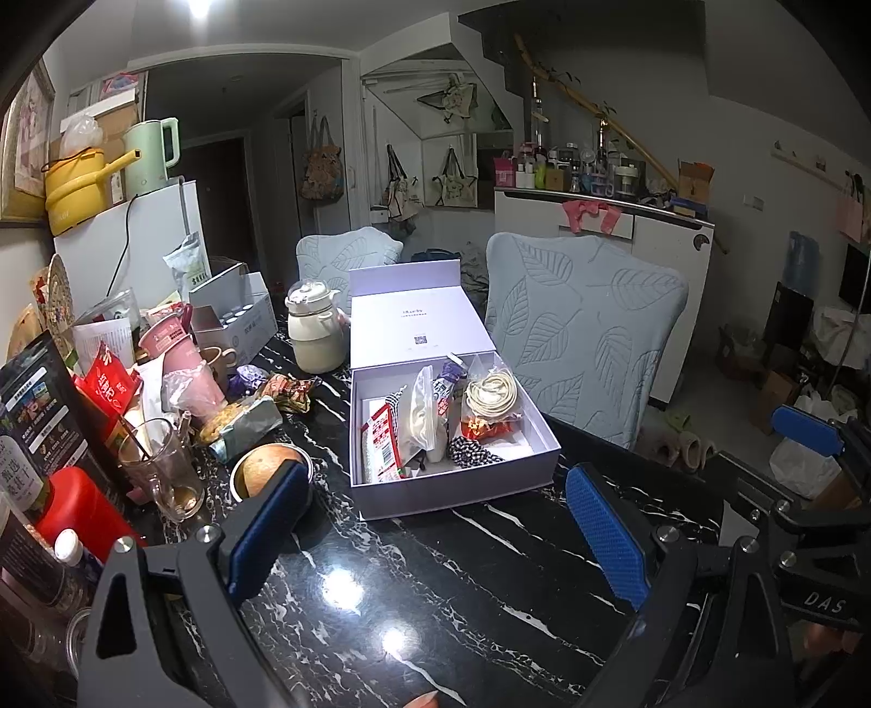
- From the camera, how far is the leaf-patterned chair at (583, 327)?
- 0.627 metres
- What's your best estimate of how long the cream jug at (316, 333) is?
- 0.164 metres
- I'd like to know which is nearer the camera: the open lilac box at (458, 493) or the black marble table at (490, 589).
- the black marble table
